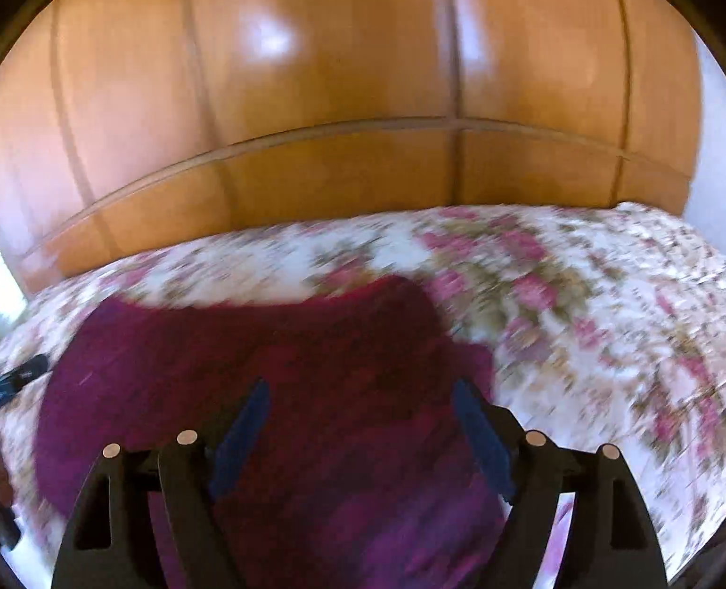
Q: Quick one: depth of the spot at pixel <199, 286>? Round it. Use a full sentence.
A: The camera is separated from the spot at pixel <199, 286> by 33 centimetres.
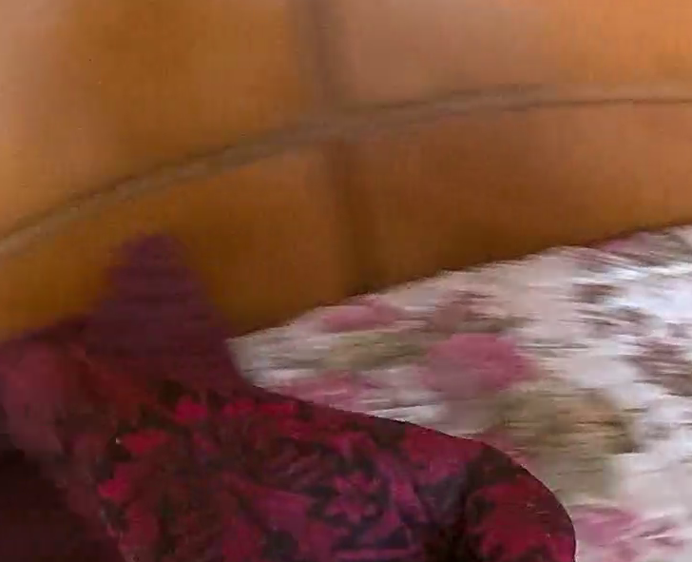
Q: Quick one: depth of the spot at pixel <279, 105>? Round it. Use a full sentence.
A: The camera is separated from the spot at pixel <279, 105> by 46 centimetres.
